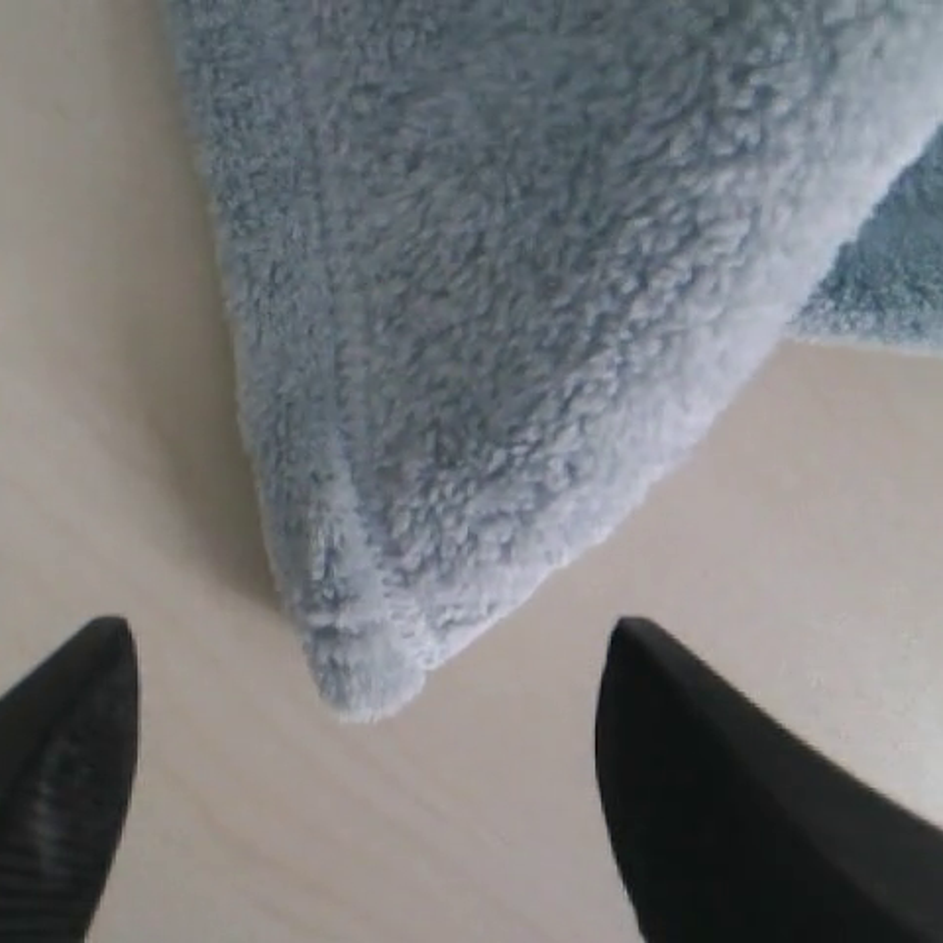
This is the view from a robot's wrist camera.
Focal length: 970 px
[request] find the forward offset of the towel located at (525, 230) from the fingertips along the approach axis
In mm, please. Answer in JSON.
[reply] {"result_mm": 21}
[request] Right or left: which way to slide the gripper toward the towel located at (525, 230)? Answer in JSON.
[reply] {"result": "right"}
